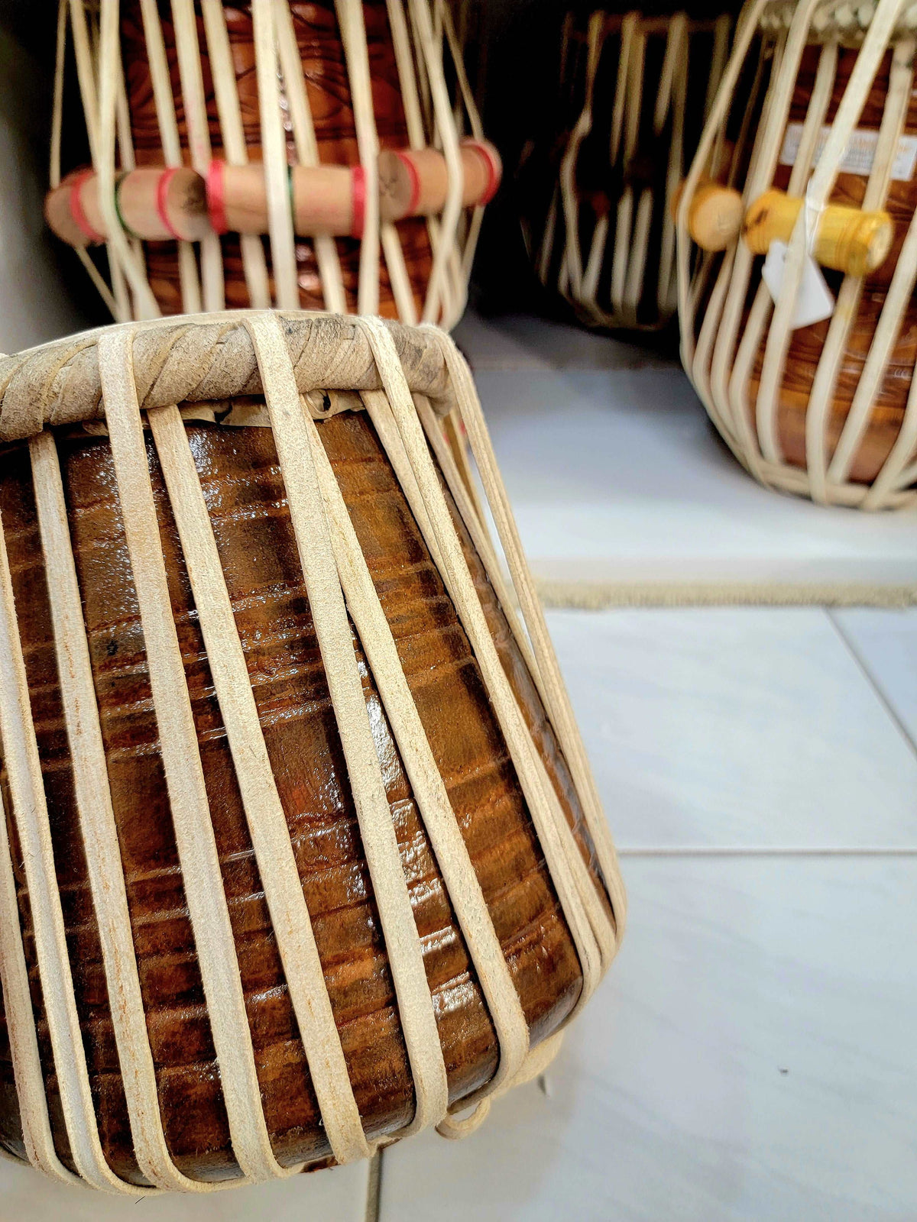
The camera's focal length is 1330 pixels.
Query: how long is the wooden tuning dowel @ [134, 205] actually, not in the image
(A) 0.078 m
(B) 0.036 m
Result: A
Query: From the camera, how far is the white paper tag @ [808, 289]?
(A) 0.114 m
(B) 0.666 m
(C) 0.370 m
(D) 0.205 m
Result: B
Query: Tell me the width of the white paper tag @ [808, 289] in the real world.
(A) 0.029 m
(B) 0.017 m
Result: A
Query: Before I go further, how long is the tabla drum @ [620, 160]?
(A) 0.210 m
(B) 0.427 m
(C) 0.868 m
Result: A
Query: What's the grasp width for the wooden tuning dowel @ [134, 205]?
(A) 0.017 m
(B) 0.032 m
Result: B
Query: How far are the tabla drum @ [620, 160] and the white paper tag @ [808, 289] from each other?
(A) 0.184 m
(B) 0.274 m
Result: B
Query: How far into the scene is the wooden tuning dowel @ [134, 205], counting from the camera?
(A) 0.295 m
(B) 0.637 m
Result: B
